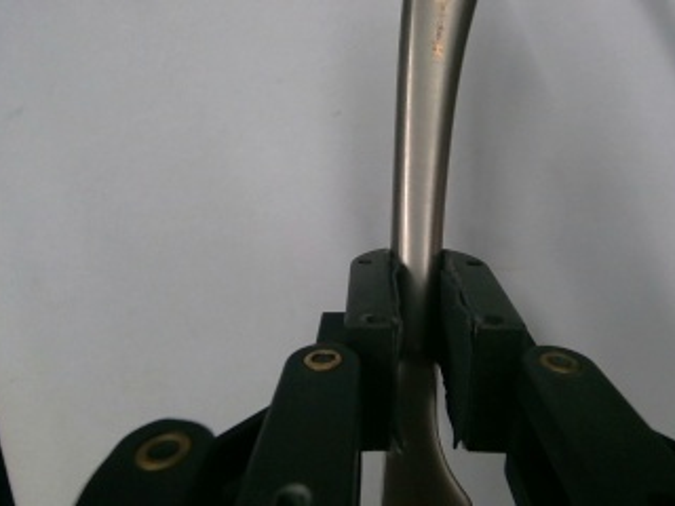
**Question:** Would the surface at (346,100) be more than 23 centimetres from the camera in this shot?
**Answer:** No

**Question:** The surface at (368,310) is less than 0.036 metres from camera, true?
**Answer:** No

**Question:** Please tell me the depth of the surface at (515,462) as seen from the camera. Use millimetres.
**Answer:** It's roughly 70 millimetres from the lens.

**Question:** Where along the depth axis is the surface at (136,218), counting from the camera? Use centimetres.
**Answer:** About 15.1 centimetres from the camera.

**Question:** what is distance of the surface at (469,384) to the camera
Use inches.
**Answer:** I'd estimate 2.8 inches.

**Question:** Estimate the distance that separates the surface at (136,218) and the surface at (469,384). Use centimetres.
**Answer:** Roughly 12.1 centimetres in a straight line.

